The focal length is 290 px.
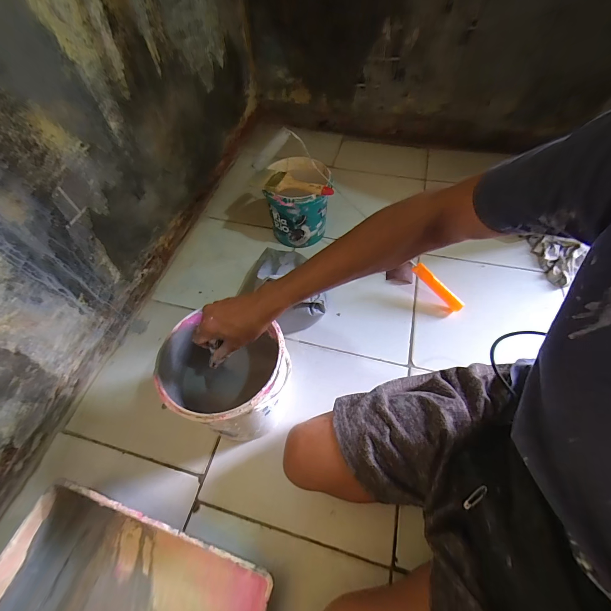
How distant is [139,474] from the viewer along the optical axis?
512 mm

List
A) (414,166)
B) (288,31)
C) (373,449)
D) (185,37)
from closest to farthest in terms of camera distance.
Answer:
(373,449)
(185,37)
(288,31)
(414,166)

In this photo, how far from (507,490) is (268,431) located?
1.206 feet

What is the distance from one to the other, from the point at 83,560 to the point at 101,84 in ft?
2.57

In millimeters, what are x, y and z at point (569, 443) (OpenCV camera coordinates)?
(236, 123, 261)

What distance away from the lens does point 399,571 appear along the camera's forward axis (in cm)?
43.2

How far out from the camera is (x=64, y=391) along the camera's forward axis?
0.57m

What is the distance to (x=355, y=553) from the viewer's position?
445 mm

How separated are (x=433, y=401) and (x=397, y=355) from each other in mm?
219

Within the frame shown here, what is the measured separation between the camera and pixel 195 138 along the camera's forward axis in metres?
0.78

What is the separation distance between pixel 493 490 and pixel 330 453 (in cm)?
19.3

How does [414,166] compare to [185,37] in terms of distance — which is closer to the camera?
[185,37]

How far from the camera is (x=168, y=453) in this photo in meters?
0.52

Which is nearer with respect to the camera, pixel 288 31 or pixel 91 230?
pixel 91 230

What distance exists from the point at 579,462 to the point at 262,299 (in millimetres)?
345

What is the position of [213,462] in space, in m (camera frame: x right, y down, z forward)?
(-0.163, 0.280, 0.520)

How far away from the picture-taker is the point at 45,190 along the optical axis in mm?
462

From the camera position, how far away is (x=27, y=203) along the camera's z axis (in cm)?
44.2

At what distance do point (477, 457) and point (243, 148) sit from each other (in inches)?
41.50

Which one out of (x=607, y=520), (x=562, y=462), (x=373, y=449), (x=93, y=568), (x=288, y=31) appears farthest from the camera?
(x=288, y=31)

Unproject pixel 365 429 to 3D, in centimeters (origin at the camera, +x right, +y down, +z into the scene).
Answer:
(8.3, 17.2, 40.6)

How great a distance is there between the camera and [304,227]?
739 mm

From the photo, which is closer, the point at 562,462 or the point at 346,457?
the point at 562,462
